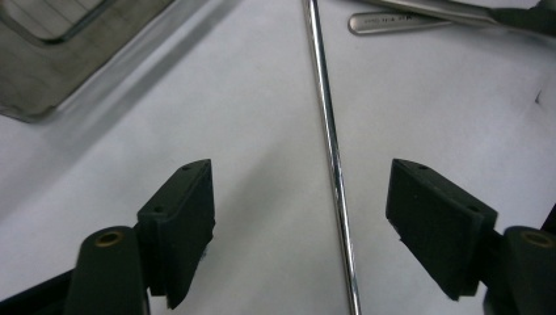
range point <91, 250> to the rod at <335, 158>: 12 cm
point <201, 101> range from camera: 15 cm
measured distance point <430, 236> to point <337, 37>: 13 cm
larger camera distance point <337, 37> or point <430, 236>: point <337, 37>
the rod at <335, 158> camera distance: 16 cm
